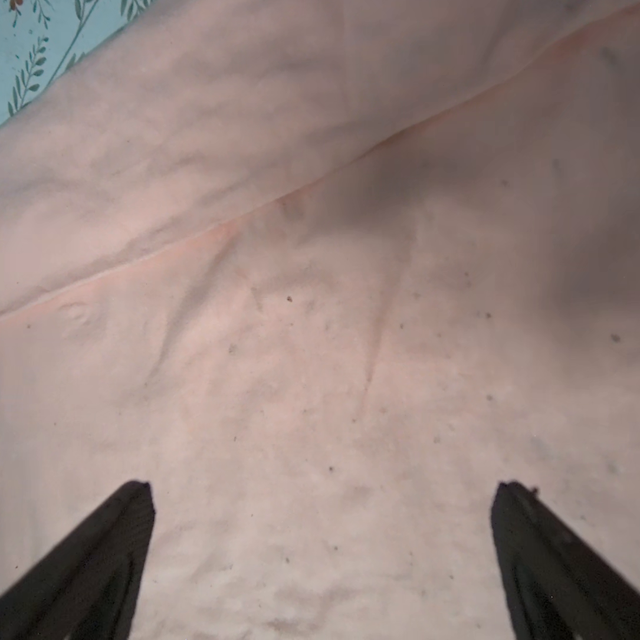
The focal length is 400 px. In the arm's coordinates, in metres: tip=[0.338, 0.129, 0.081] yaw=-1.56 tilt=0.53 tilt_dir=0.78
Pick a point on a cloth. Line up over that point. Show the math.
Cloth: at (432, 267)
Going straight down, the gripper lands at: (385, 395)
Gap right in the picture: about 0.018 m
Gap up in the picture: about 0.049 m
Picture right, in the arm's axes = (cos(yaw), sin(yaw)) = (cos(-1.56), sin(-1.56)) = (0.011, -1.000)
Picture up, in the arm's axes = (-sin(yaw), cos(yaw)) = (1.000, 0.011)
Move = gap right * picture right + gap up * picture up = 0.018 * (0.011, -1.000) + 0.049 * (1.000, 0.011) = (0.049, -0.017) m
Goal = tip + move = (0.338, 0.129) + (0.049, -0.017) = (0.387, 0.112) m
Distance to move = sqrt(0.049^2 + (-0.017)^2) = 0.052 m
Lined up already (within 0.02 m)? 0.052 >= 0.02, so no
